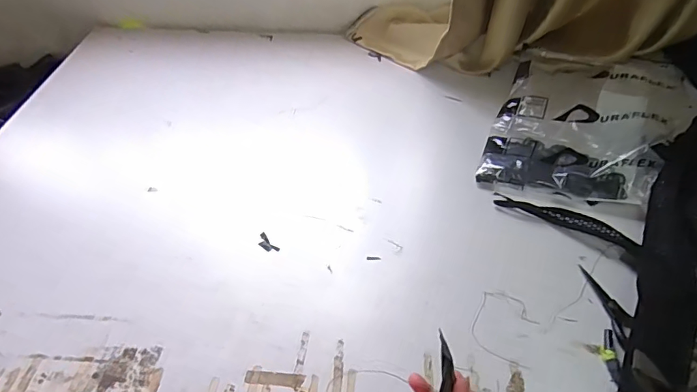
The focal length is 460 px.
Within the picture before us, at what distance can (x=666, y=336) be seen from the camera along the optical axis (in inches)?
20.27

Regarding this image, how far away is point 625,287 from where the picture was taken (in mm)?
585

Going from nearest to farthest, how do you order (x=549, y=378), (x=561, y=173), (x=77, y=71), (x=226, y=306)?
(x=549, y=378), (x=226, y=306), (x=561, y=173), (x=77, y=71)

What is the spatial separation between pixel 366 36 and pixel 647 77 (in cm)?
56.3

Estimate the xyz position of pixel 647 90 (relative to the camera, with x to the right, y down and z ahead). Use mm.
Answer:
(472, -167, 714)

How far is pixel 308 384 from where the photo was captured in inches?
20.97

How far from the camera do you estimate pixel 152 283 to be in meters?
0.634

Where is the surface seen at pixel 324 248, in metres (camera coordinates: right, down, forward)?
(-0.034, 0.076, 0.662)

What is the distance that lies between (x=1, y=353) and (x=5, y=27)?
1147mm

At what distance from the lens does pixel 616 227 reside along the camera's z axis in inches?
25.08

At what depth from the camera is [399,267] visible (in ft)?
2.080

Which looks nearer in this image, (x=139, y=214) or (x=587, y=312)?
(x=587, y=312)

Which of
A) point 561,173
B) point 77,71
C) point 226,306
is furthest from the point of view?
point 77,71

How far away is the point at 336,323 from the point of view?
584mm

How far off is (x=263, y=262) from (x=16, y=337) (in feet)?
1.028

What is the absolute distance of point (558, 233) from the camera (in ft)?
2.147

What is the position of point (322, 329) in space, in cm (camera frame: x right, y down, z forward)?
(-3.2, 16.7, 57.8)

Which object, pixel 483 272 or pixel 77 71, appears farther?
pixel 77 71

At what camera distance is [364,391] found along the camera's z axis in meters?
0.525

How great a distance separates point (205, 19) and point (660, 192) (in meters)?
0.968

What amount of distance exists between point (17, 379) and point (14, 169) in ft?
1.277

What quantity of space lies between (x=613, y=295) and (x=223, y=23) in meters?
0.962

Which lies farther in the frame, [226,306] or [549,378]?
[226,306]
